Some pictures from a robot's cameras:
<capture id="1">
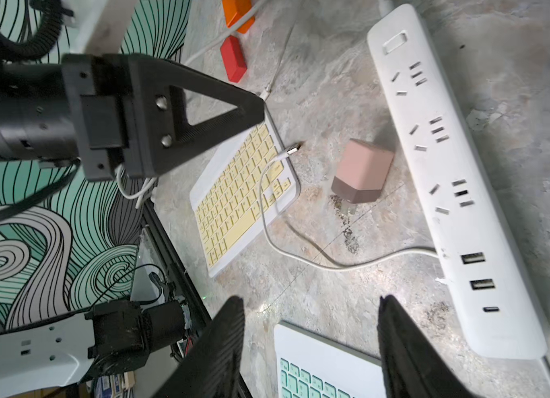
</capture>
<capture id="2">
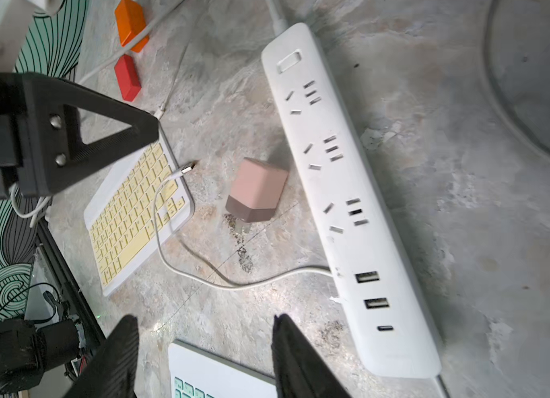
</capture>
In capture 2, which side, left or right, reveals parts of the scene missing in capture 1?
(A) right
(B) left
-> (A) right
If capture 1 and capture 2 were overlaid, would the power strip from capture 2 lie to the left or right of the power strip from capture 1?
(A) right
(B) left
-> (B) left
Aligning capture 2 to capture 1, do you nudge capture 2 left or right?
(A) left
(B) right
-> (B) right
